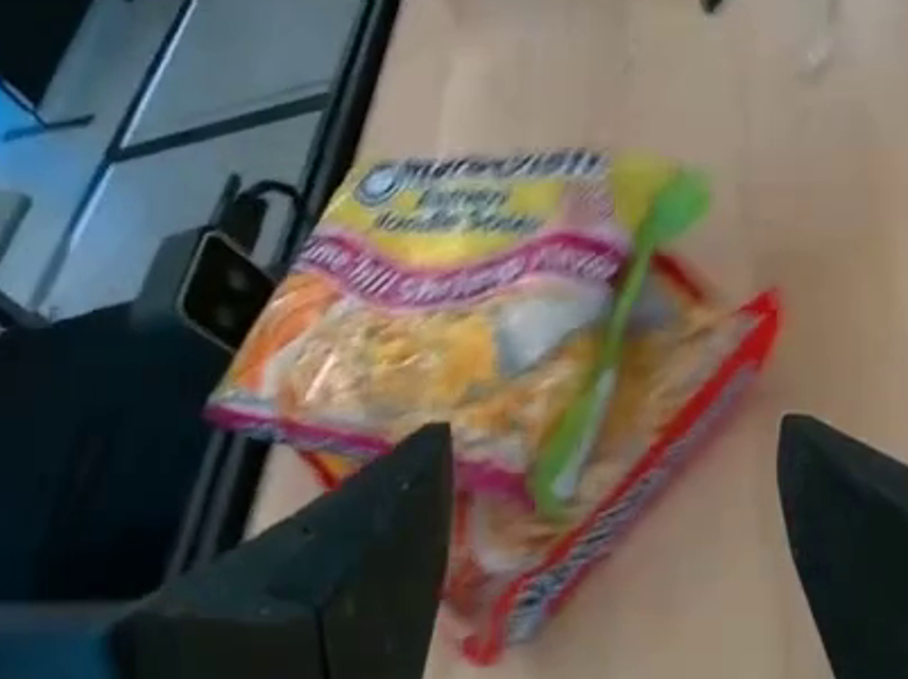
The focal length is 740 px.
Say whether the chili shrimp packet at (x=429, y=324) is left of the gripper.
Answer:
yes
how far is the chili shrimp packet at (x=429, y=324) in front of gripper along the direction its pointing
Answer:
95 mm
